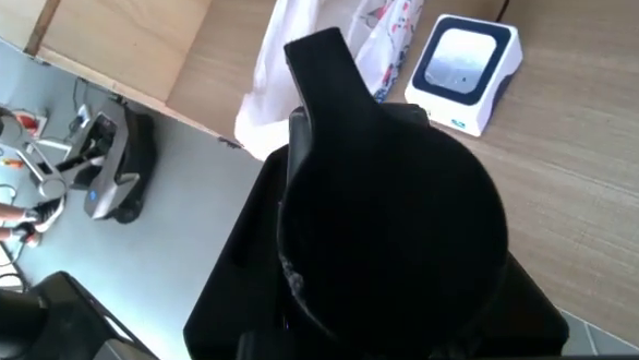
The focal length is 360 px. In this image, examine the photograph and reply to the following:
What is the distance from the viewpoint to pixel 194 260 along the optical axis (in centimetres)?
162.1

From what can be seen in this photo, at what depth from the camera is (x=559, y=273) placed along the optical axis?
35.0 cm

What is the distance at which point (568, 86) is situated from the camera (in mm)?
385

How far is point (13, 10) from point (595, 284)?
0.972 metres

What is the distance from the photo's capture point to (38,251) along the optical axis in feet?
7.475

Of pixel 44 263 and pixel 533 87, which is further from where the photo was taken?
pixel 44 263

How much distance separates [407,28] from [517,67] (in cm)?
14.5

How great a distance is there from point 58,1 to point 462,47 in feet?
2.096

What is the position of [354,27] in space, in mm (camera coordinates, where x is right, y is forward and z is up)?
(54, 541, 233)

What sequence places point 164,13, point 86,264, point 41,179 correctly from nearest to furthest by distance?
point 164,13
point 41,179
point 86,264

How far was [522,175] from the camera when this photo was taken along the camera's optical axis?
387mm

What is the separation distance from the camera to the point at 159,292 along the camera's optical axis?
1.673 m

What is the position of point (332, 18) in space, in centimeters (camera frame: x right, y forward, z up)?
(2.0, 56.3, 25.9)

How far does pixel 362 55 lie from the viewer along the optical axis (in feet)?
1.456

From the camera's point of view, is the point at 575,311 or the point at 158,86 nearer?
the point at 575,311

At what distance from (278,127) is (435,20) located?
0.265 meters

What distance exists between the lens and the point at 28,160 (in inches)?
58.45

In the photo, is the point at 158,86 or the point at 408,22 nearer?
the point at 408,22

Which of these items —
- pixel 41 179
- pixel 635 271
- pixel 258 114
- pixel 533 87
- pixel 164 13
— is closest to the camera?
pixel 635 271

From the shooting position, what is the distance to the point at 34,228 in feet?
7.015

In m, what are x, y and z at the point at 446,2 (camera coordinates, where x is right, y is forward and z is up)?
(0.175, 0.486, 0.245)

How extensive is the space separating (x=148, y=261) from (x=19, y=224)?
3.424ft

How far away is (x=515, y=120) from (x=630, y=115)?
0.330 feet
